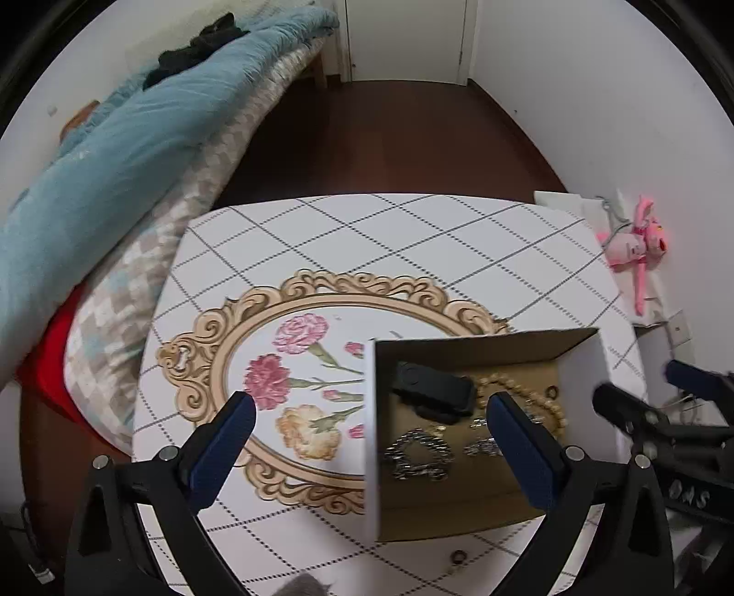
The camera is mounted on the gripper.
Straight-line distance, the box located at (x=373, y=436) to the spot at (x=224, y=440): 8.1 cm.
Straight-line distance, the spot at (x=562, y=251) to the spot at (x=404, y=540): 33.4 cm.
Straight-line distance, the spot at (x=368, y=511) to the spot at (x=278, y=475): 10.3 cm.
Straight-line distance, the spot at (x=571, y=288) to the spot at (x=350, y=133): 125.4 cm.
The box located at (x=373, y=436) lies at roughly 13.9 cm from the camera.
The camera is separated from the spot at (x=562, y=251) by 27.8 cm.
